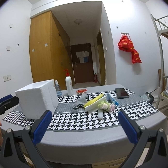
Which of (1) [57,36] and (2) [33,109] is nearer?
(2) [33,109]

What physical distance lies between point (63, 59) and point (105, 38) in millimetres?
1427

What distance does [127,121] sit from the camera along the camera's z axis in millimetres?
77

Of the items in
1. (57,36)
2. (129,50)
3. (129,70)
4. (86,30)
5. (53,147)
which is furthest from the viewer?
(86,30)

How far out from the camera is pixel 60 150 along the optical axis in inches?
7.39

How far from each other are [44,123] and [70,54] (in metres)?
4.026

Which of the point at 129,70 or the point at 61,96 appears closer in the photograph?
the point at 61,96

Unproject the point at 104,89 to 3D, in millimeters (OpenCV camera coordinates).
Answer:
(169, 45, 653)

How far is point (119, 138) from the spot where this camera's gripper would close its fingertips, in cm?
17.9

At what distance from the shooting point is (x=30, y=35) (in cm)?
135.6

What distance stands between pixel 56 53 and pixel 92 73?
258.1 cm

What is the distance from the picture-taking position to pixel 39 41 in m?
1.410

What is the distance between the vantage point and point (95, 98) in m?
0.382

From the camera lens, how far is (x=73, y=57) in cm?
395.1

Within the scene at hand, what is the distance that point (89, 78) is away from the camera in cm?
420.5

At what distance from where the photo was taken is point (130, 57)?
1.367 metres

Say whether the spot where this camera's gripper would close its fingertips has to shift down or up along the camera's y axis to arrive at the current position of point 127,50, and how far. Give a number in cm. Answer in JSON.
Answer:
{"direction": "up", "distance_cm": 70.2}

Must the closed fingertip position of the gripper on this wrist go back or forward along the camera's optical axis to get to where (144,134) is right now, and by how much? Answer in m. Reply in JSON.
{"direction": "back", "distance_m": 0.080}

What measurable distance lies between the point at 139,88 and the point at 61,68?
83.45 inches

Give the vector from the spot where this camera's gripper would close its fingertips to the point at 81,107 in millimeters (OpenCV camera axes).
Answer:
(-18, 82, 294)

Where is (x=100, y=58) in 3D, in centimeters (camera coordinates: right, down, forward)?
(62.1, -95.9, 286.6)

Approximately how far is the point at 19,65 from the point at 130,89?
7.840 ft

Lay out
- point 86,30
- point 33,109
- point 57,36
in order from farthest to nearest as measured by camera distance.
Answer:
point 86,30 > point 57,36 > point 33,109

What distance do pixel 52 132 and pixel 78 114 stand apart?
0.507 feet

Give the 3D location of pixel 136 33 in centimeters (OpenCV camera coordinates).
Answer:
(115.9, -116.3, 121.5)

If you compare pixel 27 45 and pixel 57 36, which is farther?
pixel 57 36

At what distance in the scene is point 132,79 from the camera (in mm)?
1475
